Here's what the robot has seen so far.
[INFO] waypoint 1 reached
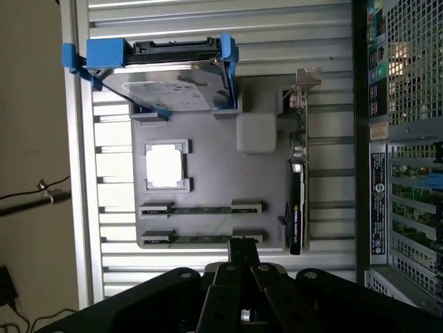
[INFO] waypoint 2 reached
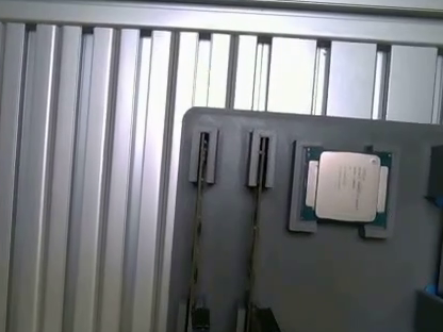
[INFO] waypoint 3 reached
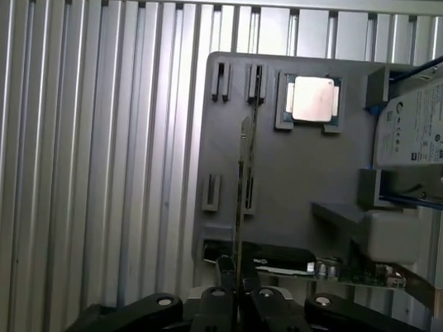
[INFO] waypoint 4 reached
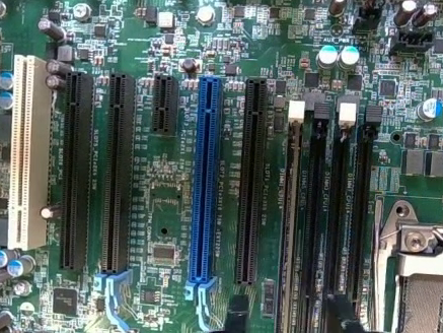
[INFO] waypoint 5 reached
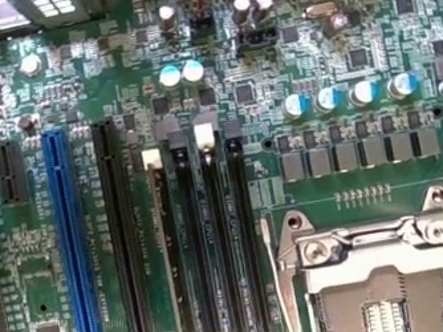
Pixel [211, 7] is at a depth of two hundred fifteen millimetres.
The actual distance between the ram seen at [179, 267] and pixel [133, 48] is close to ninety millimetres.
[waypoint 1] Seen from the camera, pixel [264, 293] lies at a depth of ninety millimetres.
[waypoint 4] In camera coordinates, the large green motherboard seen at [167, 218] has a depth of one hundred eighty-eight millimetres.
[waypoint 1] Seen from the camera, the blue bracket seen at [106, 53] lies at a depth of one hundred eighty millimetres.
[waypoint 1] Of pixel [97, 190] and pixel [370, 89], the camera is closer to pixel [370, 89].
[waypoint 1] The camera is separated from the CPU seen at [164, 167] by three hundred twenty-four millimetres.
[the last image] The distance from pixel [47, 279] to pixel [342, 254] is one hundred nineteen millimetres.
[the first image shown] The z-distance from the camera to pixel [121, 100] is three hundred forty-seven millimetres.
